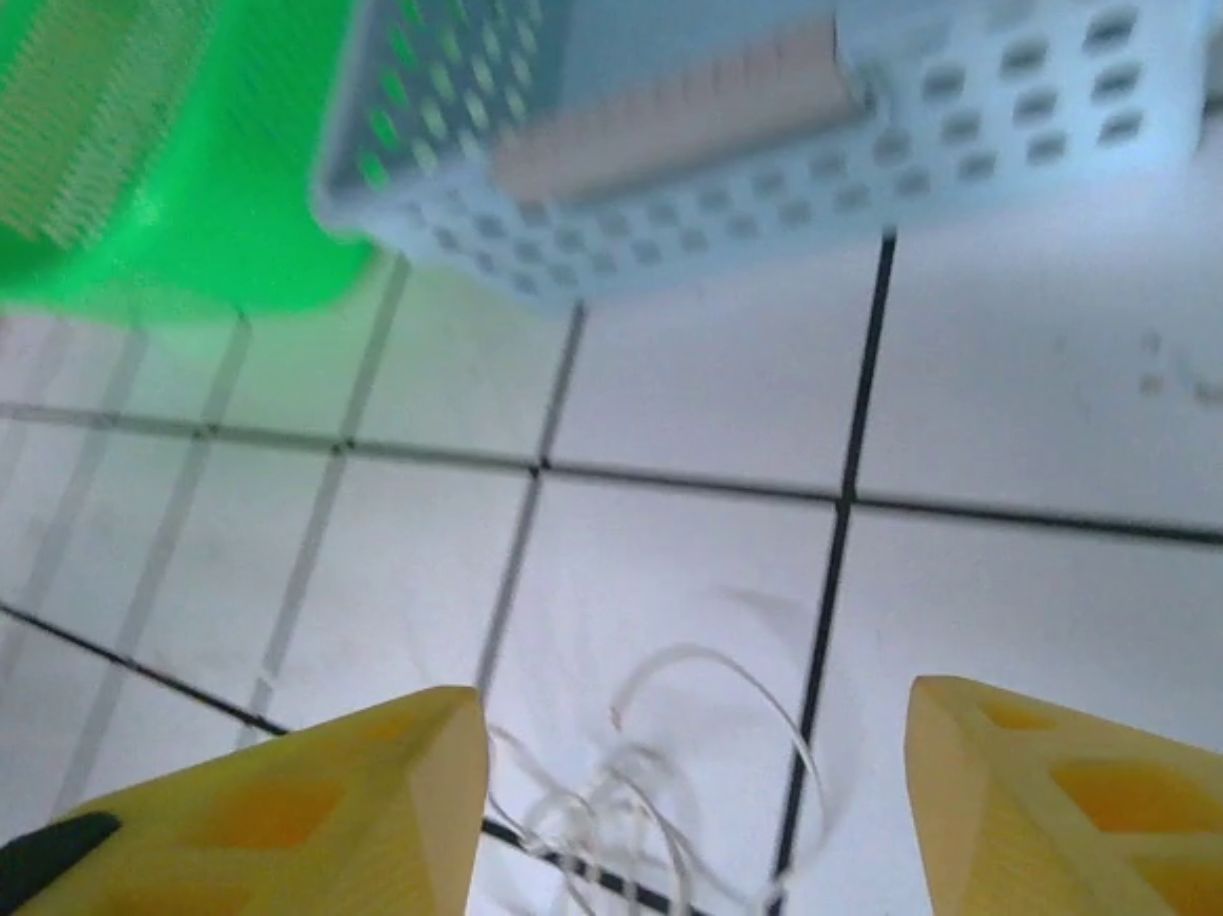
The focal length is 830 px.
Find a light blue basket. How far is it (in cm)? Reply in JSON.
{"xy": [1026, 62], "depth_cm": 15.3}
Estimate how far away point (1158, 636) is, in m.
0.16
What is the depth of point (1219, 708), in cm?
15.1
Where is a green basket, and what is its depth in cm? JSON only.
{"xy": [171, 32], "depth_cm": 46.1}
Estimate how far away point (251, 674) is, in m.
0.30
